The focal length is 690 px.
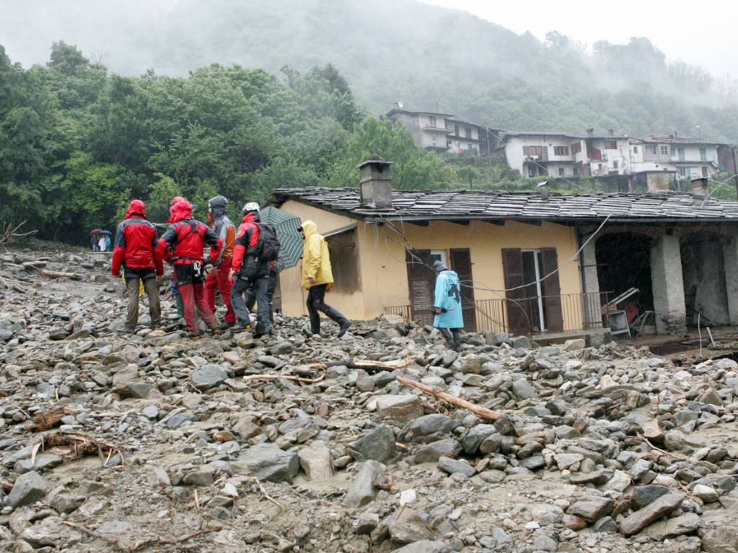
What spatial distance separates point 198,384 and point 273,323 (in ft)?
12.5

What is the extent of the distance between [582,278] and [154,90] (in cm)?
2599

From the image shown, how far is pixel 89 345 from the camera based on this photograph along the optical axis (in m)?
8.81

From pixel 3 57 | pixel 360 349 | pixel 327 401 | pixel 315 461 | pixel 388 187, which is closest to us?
pixel 315 461

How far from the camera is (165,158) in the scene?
32.7 meters

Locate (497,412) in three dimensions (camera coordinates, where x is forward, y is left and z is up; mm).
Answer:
(6299, -1185, -1257)

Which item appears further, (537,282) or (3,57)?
(3,57)

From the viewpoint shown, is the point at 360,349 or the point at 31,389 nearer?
the point at 31,389

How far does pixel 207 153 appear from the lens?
33.3 meters

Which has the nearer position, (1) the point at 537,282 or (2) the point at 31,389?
(2) the point at 31,389

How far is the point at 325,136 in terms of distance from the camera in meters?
41.6

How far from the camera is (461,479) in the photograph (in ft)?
17.2

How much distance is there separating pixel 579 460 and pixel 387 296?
8894 millimetres

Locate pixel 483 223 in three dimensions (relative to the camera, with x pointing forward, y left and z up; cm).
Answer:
(1540, -259, 119)

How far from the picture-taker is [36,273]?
77.9 ft

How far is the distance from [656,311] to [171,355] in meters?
13.8

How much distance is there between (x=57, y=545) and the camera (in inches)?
168

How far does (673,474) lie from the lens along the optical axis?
5227mm

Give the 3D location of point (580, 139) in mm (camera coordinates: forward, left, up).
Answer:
(57668, -17925, 11622)

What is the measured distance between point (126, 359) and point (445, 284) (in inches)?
182

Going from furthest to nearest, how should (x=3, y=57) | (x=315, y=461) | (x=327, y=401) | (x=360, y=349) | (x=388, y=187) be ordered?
1. (x=3, y=57)
2. (x=388, y=187)
3. (x=360, y=349)
4. (x=327, y=401)
5. (x=315, y=461)

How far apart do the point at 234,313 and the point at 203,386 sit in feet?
9.06

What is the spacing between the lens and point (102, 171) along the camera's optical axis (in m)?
32.3
